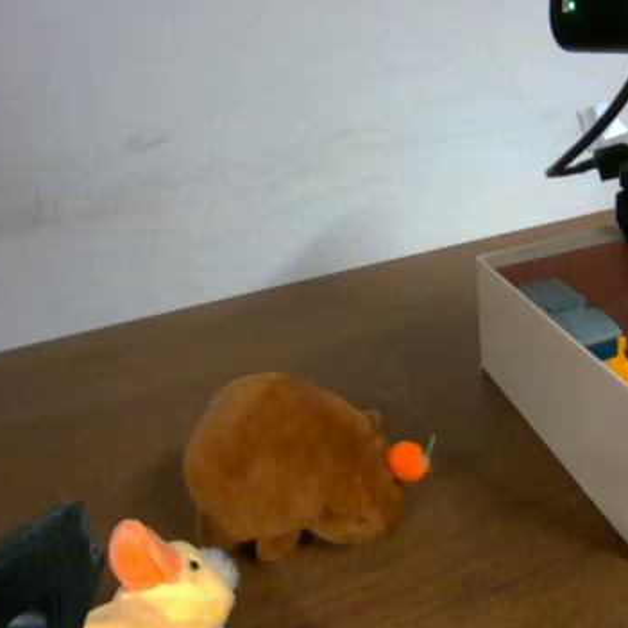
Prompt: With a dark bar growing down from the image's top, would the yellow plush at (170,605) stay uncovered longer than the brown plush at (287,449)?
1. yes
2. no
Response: 1. yes

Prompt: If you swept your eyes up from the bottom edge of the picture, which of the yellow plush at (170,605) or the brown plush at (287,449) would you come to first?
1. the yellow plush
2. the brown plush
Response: 1. the yellow plush

